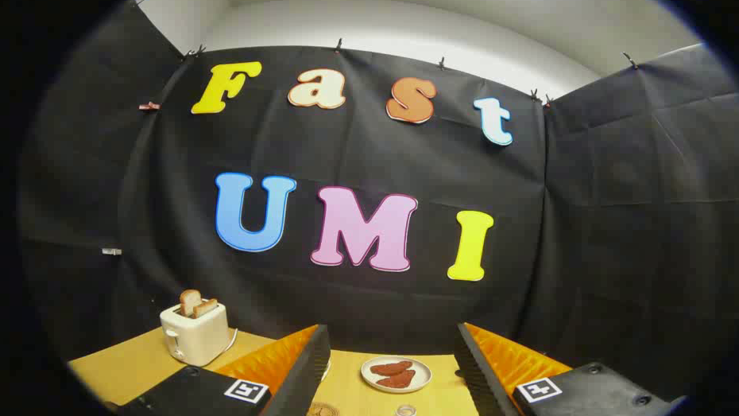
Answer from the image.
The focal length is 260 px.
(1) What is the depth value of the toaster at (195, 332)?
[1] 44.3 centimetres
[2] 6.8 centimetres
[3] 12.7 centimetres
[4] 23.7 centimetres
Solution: 1
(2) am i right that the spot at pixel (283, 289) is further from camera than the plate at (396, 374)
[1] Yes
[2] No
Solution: 1
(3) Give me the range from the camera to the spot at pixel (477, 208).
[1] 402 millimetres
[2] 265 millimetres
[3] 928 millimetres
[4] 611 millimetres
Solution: 3
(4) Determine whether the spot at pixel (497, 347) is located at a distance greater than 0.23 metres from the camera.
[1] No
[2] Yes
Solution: 1
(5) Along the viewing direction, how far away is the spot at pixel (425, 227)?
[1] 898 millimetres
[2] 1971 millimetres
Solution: 1
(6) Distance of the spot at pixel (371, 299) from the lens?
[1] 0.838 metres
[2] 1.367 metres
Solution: 1
